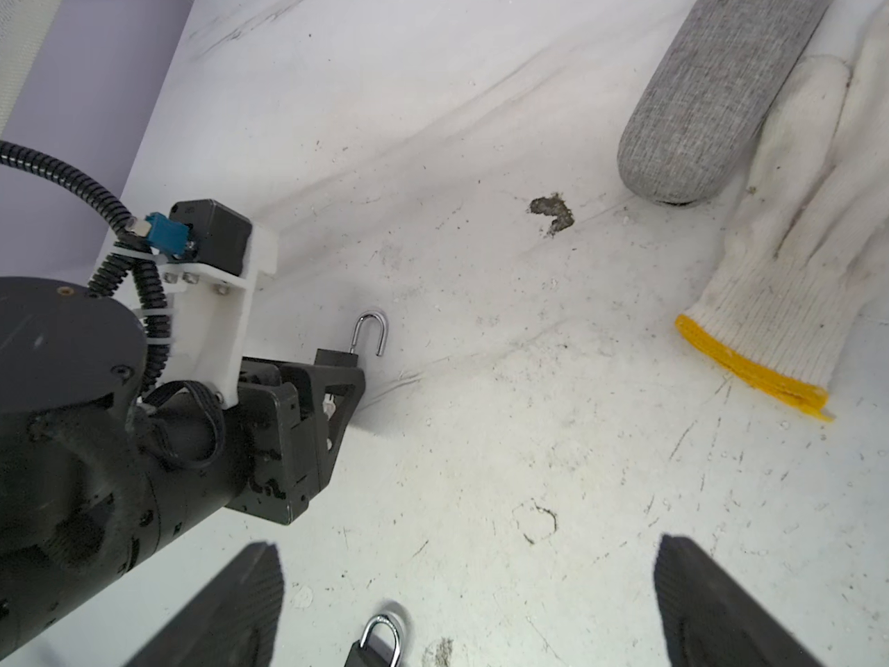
Question: What lateral direction should the gripper take to approach the white glove?
Answer: right

Question: Based on this camera view, which vertical direction (down or up) decreases the gripper's distance from the white glove?
Answer: up

